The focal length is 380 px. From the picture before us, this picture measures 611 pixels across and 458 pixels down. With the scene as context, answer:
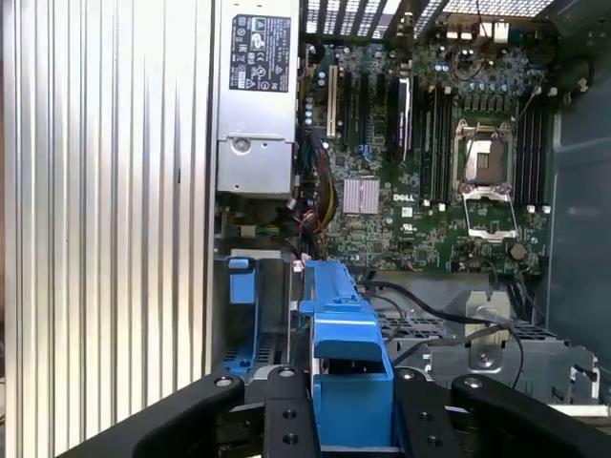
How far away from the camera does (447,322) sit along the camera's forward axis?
44.7 cm

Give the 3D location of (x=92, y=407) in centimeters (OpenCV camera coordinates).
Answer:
(-28.6, 23.3, 50.2)

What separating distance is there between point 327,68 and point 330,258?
24.0cm

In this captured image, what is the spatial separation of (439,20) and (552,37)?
14.9cm

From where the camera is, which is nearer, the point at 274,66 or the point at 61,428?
the point at 274,66

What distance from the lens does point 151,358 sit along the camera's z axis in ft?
1.660

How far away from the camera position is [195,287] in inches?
20.01

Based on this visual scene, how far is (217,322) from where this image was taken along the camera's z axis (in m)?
0.356

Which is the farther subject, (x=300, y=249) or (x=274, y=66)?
(x=300, y=249)

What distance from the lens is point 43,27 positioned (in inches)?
18.99

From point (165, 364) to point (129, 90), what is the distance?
36.8 cm

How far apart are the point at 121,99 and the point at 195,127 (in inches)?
3.96

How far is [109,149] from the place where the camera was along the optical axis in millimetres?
497

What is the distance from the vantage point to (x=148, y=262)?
0.504 metres

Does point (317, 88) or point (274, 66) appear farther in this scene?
point (317, 88)

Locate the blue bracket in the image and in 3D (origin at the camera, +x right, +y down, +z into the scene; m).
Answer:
(345, 324), at (0.013, 0.029, 0.121)

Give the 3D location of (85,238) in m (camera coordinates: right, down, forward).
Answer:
(-0.294, 0.005, 0.502)

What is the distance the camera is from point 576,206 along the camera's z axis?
44.9cm
